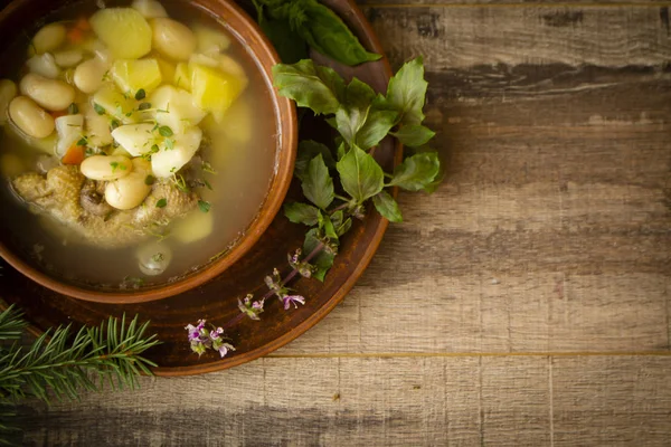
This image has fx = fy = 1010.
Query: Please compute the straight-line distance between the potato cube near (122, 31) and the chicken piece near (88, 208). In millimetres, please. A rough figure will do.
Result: Approximately 76 mm.
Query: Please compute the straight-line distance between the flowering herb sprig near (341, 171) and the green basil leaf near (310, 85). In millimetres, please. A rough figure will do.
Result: Approximately 38 mm.
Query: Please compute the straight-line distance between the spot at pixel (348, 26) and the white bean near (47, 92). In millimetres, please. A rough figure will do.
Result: Approximately 131 mm.
